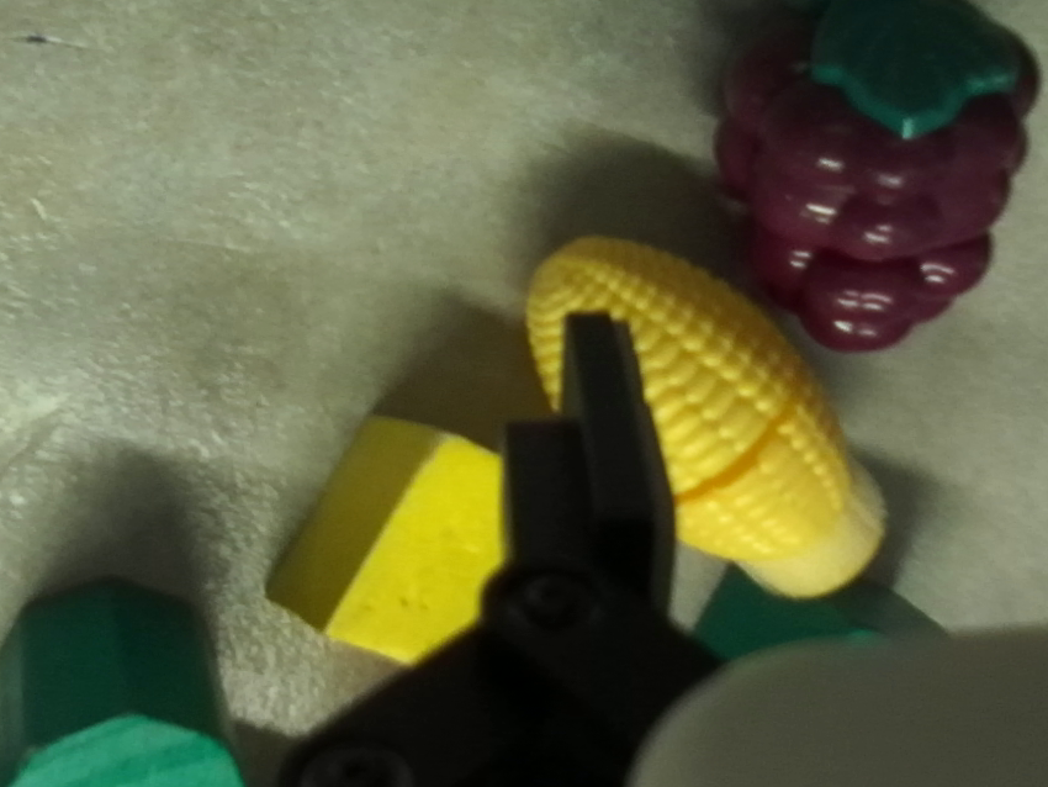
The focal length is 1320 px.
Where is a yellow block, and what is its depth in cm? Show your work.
Position in the image: (388, 565)
Endpoints: (346, 642), (468, 440)
Apparent size = sqrt((468 - 346)^2 + (642 - 440)^2) = 236 px
Physical size: about 3.7 cm
Distance = focal length * physical size / apparent size = 1320 * 3.7 / 236 = 20.7 cm
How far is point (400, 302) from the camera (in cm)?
22.1
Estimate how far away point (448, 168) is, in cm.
21.6
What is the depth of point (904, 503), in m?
0.266
